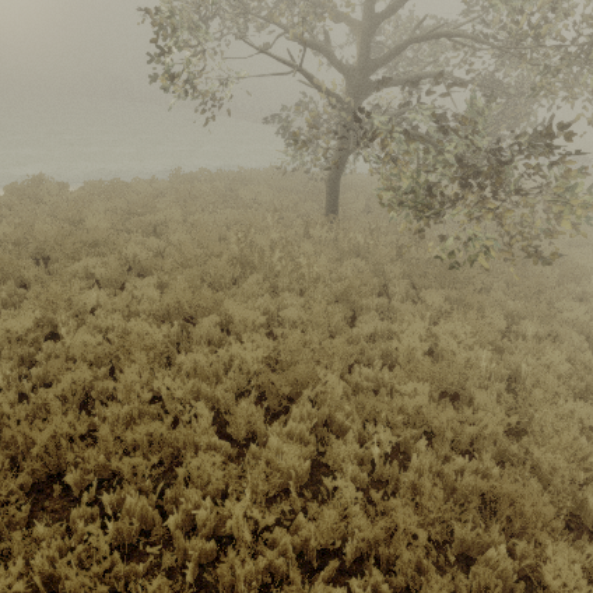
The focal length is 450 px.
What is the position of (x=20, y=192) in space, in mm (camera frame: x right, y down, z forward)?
(-8279, -3130, 12559)

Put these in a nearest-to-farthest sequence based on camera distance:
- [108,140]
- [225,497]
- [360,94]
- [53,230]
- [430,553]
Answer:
[430,553]
[225,497]
[53,230]
[360,94]
[108,140]

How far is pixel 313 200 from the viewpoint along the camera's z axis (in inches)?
587

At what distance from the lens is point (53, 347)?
6275 millimetres

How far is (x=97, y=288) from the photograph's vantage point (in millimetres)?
7820

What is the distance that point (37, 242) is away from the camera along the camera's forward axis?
946 centimetres

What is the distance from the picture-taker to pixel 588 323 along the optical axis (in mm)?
9112

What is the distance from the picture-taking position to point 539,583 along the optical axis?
4381 millimetres

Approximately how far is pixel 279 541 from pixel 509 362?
4.67m

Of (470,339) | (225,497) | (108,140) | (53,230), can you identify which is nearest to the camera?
(225,497)

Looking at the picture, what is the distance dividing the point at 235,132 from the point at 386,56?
30.2 metres

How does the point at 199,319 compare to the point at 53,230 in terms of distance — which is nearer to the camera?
the point at 199,319

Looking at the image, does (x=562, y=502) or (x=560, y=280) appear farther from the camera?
(x=560, y=280)

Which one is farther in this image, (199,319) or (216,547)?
(199,319)

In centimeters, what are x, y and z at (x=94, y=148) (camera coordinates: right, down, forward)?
(-1226, -896, 2556)

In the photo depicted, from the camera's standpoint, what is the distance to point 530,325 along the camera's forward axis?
8.04 meters

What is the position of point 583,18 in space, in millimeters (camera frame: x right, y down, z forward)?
(4601, -4500, 7294)

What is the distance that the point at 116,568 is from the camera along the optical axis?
372cm

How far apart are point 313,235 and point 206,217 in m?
2.91

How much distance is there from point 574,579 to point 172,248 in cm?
852

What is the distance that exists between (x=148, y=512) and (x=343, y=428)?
2.47 meters
